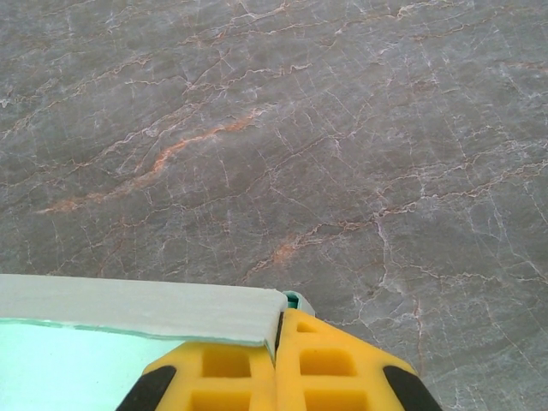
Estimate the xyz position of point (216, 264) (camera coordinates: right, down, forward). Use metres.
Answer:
(-0.039, 0.039, 0.215)

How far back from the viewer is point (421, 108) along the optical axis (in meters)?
0.230

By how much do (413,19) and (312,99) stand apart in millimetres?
103

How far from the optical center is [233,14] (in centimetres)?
28.1

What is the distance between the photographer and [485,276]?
0.626 ft

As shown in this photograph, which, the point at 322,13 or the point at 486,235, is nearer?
the point at 486,235

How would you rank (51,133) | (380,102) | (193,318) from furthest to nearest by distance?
(51,133), (380,102), (193,318)

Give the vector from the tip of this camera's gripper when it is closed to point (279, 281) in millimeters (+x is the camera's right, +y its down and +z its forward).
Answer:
(1, 13, 113)

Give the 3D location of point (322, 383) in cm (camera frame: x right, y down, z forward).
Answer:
(0.8, 3.2, 5.8)

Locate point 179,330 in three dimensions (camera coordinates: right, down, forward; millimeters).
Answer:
(-22, 29, 75)

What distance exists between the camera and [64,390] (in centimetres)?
10.4

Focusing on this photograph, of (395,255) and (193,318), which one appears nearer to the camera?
(193,318)

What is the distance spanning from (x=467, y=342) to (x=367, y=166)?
0.117 metres

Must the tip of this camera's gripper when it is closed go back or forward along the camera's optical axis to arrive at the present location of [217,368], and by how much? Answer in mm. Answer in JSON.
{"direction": "back", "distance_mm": 22}

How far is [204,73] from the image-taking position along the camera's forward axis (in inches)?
10.43

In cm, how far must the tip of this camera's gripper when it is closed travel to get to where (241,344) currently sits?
2.4

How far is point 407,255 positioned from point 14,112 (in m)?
0.328

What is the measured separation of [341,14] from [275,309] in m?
0.259

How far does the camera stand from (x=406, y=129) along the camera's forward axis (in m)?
0.226

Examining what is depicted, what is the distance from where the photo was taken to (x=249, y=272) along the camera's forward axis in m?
0.210

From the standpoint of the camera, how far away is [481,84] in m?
0.229

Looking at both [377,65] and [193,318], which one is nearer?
[193,318]

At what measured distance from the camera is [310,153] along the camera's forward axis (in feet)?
0.755

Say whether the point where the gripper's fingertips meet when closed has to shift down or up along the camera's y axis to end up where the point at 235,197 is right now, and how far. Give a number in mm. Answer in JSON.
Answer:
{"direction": "up", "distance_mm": 39}

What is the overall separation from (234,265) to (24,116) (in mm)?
224

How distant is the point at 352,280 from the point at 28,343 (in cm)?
15.6

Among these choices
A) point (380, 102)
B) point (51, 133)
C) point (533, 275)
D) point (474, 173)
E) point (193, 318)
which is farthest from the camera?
point (51, 133)
